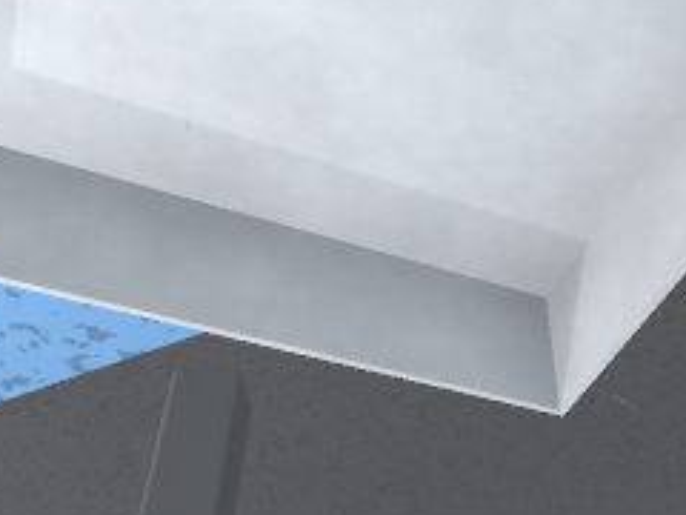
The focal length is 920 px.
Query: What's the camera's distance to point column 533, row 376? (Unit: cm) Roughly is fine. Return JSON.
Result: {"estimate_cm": 33}
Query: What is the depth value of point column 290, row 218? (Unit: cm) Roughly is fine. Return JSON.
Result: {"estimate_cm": 34}
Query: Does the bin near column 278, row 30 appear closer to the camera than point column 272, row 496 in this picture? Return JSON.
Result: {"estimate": true}
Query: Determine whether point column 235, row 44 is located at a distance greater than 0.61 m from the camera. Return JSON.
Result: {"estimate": false}
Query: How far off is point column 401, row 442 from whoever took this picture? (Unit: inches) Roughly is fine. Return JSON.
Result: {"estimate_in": 18}
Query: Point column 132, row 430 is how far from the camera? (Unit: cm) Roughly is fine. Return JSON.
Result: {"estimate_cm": 45}
